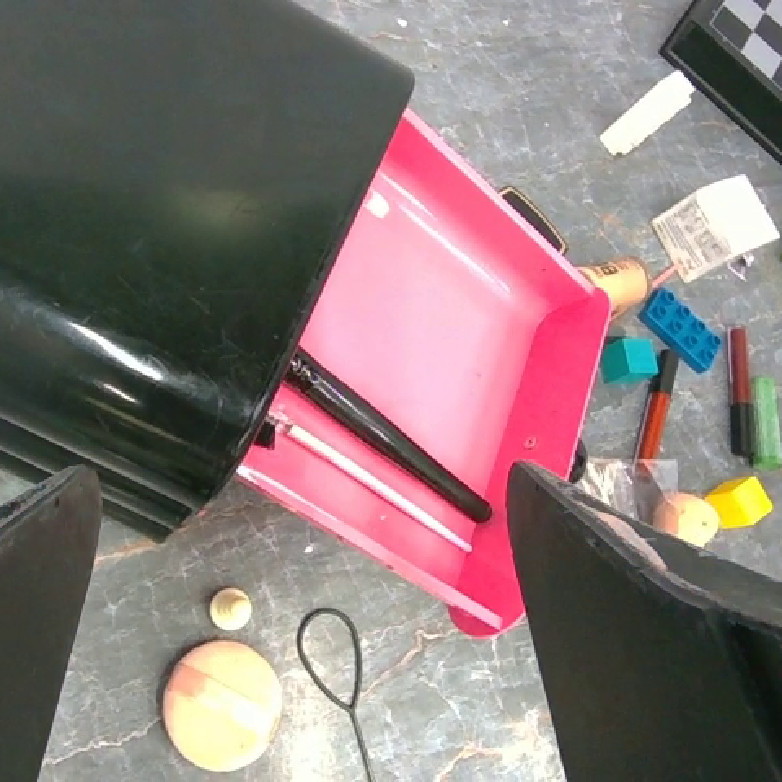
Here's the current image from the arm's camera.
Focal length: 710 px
Operator: camera to the thin white stick distance pls
No need to be exact. Reply in plain English.
Robot: Roughly 282 mm.
